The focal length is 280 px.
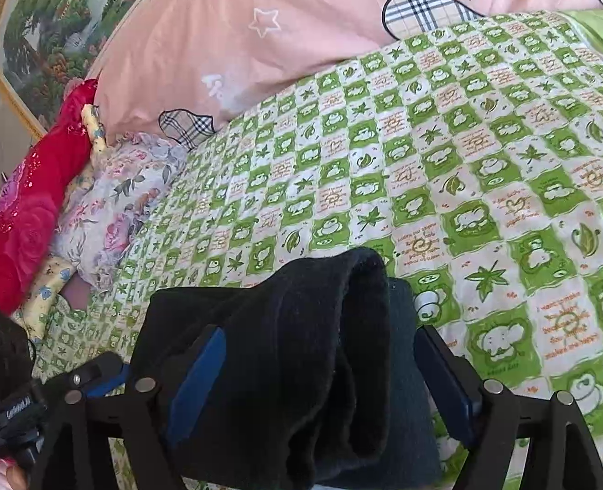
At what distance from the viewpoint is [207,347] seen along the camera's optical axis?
0.310 feet

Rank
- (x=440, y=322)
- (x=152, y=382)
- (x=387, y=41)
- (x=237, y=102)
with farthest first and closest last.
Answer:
1. (x=237, y=102)
2. (x=387, y=41)
3. (x=440, y=322)
4. (x=152, y=382)

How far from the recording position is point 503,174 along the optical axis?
0.177 meters

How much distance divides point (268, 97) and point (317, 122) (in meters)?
0.170

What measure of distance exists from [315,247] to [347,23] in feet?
1.285

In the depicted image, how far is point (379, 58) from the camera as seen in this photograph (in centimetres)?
35.4

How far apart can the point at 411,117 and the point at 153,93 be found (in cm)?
54.8

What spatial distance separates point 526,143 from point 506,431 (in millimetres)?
236

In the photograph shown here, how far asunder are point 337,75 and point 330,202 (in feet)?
0.831

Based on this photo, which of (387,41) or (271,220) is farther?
(387,41)

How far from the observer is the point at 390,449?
3.91 inches

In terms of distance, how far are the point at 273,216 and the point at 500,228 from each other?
23.9 centimetres

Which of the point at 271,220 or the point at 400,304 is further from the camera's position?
the point at 271,220

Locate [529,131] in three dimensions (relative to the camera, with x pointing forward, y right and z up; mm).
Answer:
(176, 204, 106)

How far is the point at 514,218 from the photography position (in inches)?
5.98

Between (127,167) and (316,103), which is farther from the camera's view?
(127,167)

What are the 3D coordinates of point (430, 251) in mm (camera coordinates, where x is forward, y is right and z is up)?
(187, 93, -4)

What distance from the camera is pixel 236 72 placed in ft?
1.476

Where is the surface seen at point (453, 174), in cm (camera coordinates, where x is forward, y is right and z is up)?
(21.5, 13.2, 6.3)

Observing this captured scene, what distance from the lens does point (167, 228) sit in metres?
0.487

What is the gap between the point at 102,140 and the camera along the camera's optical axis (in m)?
0.602

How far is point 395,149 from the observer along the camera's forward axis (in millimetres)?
290

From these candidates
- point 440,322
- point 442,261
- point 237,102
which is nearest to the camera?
point 440,322
